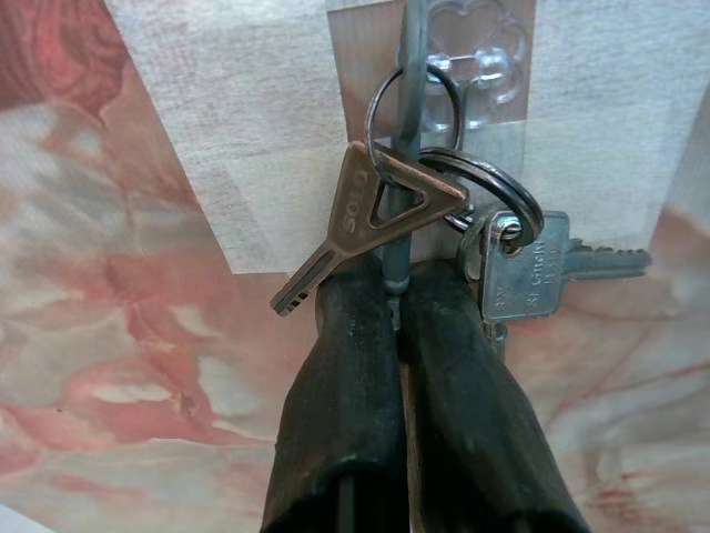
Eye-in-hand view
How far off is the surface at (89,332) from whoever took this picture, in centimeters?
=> 13.6 cm
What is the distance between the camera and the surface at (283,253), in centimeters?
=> 11.2 cm
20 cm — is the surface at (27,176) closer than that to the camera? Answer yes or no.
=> yes
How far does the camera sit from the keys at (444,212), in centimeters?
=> 7.8 cm
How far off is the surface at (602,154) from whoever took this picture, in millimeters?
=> 94 mm
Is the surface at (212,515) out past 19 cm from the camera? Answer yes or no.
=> yes
